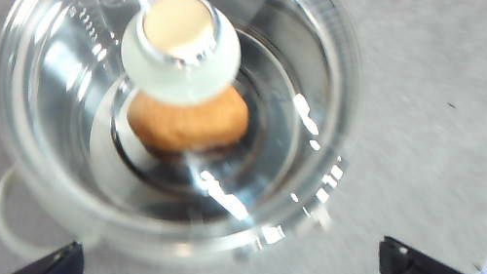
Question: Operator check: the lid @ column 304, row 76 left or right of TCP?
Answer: Right

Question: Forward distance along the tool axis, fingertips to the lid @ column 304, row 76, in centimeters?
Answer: ~24.7 cm

